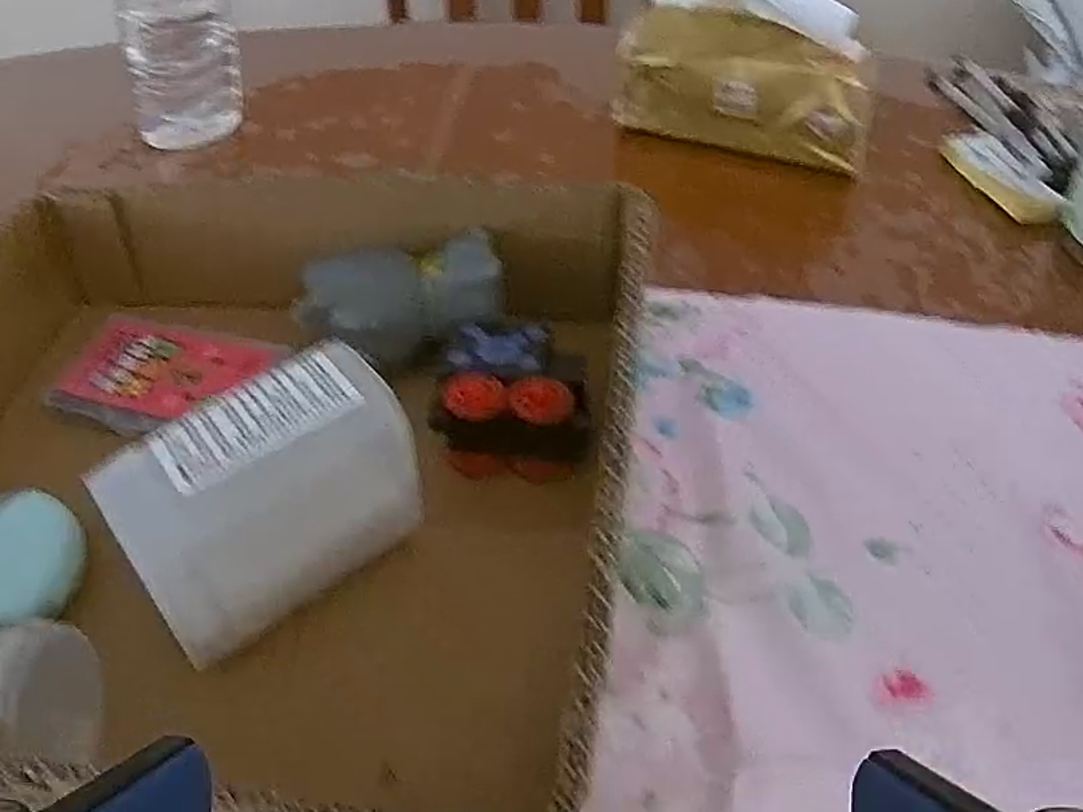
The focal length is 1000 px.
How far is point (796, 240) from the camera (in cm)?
44.4
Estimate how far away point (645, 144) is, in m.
0.501
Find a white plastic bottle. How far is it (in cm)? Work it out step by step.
Position in the image: (260, 493)
Edges: (138, 577), (405, 413)
Apparent size = √((405 − 138)² + (577 − 413)²) = 313 px
Real size ≈ 8.2 cm
Depth = focal length × real size / apparent size = 1000 × 8.2 / 313 = 26.2 cm
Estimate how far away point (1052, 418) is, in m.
0.365
